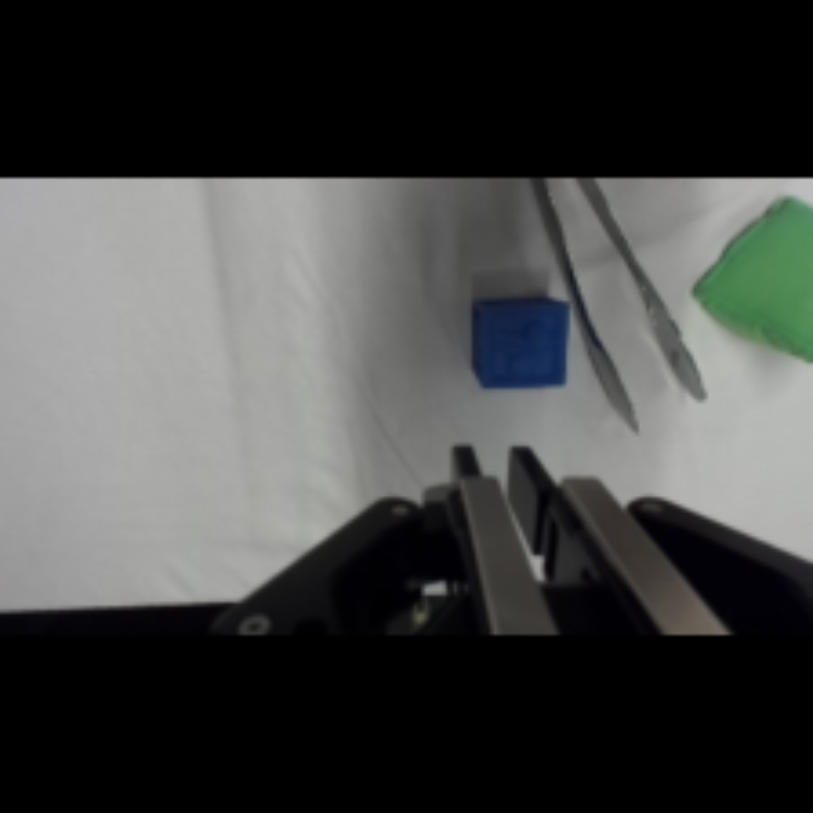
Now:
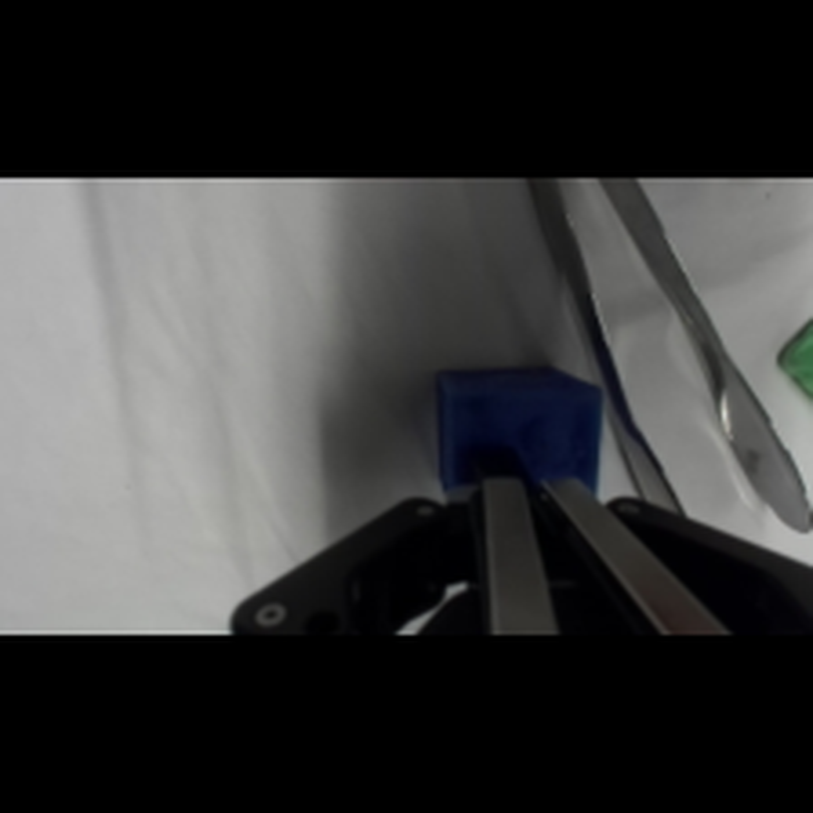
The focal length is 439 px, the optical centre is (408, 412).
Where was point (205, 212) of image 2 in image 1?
[331, 201]
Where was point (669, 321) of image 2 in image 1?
[620, 266]
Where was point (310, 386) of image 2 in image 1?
[391, 310]
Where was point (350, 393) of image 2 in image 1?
[416, 315]
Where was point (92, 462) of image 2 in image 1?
[258, 360]
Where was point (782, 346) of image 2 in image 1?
[694, 282]
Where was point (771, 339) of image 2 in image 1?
[687, 277]
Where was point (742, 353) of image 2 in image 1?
[668, 287]
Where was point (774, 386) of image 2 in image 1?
[690, 309]
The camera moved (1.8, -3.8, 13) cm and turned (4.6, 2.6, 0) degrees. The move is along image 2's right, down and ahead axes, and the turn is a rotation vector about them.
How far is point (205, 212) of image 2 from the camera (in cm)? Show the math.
In image 1: (331, 201)
Lens distortion: small
Without the rotation = (331, 201) rotated by (-4.6, -2.6, 0) degrees = (313, 241)
Shift in x = 313 - 205 = 108 px
Pixels from centre = 313 - 408 = -95 px
Depth = (focal length * move right - pixels from centre * move ahead) / shift = (439 * 1.8 - (-95) * 13) / 108 = (790.2 - (-1235)) / 108 = 2025.2 / 108 = 18.8 cm
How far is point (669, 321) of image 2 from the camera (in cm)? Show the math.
In image 1: (620, 266)
Lens distortion: small
Without the rotation = (620, 266) rotated by (-4.6, -2.6, 0) degrees = (591, 307)
Shift in x = 591 - 669 = -78 px
Pixels from centre = 591 - 408 = 183 px
Depth = (focal length * move right - pixels from centre * move ahead) / shift = (439 * 1.8 - 183 * 13) / (-78) = (790.2 - 2379) / (-78) = -1588.8 / (-78) = 20.4 cm
